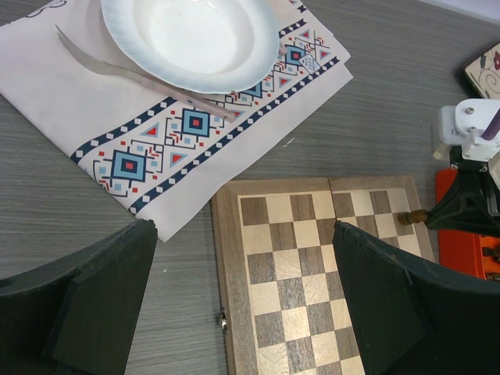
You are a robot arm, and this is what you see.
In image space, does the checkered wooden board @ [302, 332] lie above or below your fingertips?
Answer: below
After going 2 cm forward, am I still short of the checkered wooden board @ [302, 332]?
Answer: no
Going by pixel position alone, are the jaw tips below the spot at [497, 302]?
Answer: no
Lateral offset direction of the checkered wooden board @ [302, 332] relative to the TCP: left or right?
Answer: right
